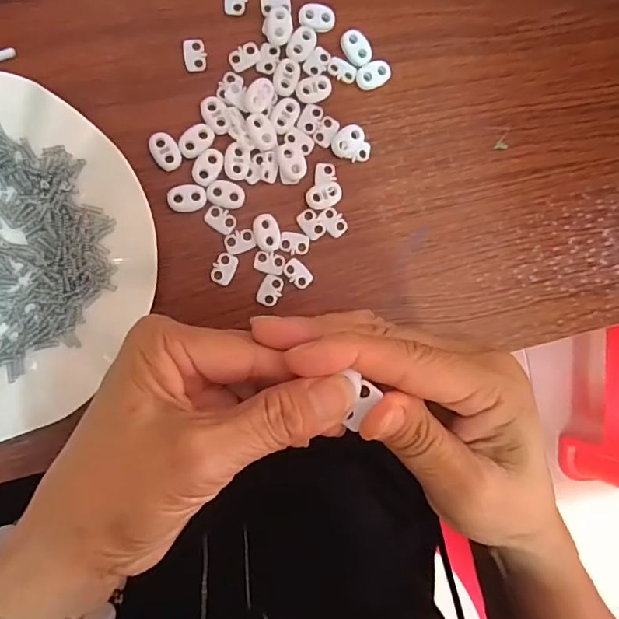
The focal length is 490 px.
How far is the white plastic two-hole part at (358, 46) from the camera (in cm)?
30.5
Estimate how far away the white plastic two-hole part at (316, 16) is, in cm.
30.0
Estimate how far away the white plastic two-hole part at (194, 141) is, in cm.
28.8
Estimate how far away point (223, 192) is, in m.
0.29
